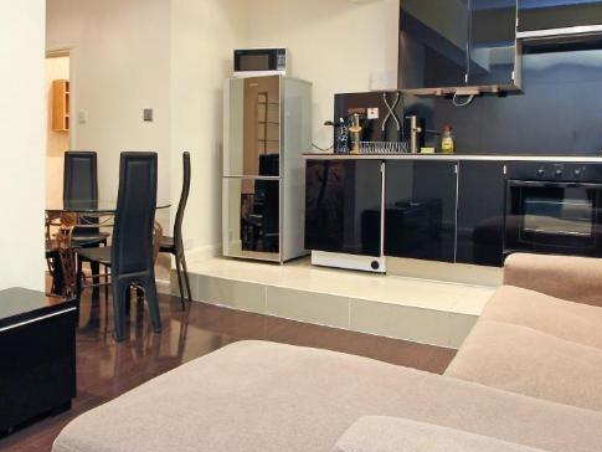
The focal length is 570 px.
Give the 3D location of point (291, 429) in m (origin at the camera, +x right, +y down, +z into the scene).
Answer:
(-0.03, 0.47, 1.41)

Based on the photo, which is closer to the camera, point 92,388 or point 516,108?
point 92,388

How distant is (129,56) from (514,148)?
3416mm

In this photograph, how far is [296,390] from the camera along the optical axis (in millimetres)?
1627

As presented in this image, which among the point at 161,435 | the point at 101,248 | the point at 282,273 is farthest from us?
the point at 282,273

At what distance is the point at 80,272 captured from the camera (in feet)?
13.9

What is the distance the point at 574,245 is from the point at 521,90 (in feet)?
4.52

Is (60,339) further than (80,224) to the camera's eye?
No

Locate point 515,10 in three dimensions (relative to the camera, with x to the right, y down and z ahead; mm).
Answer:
(1588, -1627, 4332)

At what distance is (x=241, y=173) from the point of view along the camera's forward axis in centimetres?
521

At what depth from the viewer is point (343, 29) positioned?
543cm

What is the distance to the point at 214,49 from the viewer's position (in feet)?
17.5

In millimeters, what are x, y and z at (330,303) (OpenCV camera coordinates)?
(179, 506, 3983)

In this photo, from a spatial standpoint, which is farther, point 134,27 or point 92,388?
point 134,27

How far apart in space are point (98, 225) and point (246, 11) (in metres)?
2.83

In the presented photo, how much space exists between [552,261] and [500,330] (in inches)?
33.5

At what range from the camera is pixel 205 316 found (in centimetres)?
410

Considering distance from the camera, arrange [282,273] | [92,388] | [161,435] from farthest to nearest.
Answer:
[282,273] → [92,388] → [161,435]

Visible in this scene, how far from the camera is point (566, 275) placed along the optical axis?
277 cm

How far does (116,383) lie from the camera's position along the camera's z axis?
2869 mm

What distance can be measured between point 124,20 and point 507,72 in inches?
129

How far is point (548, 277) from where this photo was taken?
281cm

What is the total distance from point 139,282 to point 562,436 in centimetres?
270
